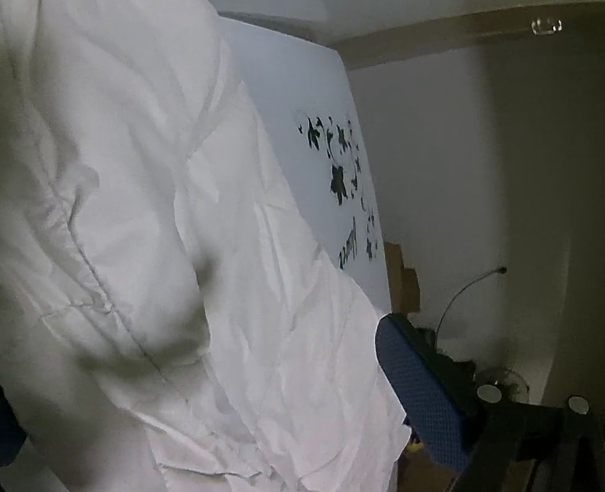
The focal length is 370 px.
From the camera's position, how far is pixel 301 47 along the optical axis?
0.42 meters

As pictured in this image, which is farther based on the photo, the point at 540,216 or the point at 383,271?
the point at 540,216

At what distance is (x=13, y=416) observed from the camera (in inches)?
2.39

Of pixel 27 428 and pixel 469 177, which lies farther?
pixel 469 177

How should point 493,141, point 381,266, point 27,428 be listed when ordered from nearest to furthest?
point 27,428
point 381,266
point 493,141

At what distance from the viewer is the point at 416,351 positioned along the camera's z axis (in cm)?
9.8

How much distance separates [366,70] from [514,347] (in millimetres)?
1834

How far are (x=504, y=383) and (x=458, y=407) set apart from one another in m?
2.23

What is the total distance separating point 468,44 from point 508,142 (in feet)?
1.67

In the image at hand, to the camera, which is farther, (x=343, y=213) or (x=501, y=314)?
(x=501, y=314)

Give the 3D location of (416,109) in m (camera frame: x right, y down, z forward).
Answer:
(0.581, -0.645, 1.666)

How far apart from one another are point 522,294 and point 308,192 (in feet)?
6.50

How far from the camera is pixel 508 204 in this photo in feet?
5.58

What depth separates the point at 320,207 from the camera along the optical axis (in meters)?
0.40

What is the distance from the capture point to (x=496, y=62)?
56.86 inches

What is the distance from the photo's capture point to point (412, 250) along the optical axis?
6.428 ft

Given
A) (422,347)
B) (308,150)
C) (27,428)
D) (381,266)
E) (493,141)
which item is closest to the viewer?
(27,428)

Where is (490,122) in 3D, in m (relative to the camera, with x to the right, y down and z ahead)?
(0.952, -0.565, 1.576)

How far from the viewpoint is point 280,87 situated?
0.34m

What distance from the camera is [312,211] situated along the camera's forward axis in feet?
1.24

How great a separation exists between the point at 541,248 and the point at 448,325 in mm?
710

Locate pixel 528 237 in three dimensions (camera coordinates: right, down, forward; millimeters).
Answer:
(1236, -12, 1723)

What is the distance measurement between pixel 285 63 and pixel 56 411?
15.07 inches
